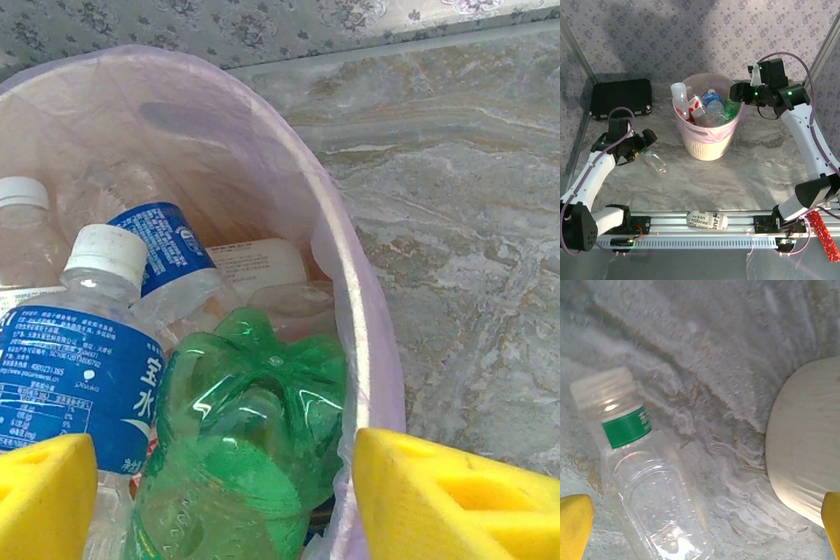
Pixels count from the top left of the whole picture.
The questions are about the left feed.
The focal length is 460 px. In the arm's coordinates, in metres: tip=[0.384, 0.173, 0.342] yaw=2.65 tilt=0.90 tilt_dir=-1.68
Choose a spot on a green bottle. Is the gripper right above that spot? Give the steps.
Green bottle: pixel (253, 444)
Spot straight below the gripper: (271, 453)
Gap right in the image ≈ -0.005 m
Gap up in the image ≈ 0.002 m
Image right, in the arm's axes = (cos(yaw), sin(yaw)) = (cos(2.65), sin(2.65)) = (-0.882, 0.472)
Image up, in the arm's axes = (-sin(yaw), cos(yaw)) = (-0.472, -0.882)
Move = gap right × image right + gap up × image up = -0.005 × (-0.882, 0.472) + 0.002 × (-0.472, -0.882) = (0.003, -0.004) m
New position = tip + move = (0.384, 0.173) + (0.003, -0.004) = (0.387, 0.169) m
Distance to move = √(0.003² + (-0.004)²) = 0.005 m
Lined up (within 0.02 m)? 0.005 < 0.02, so yes
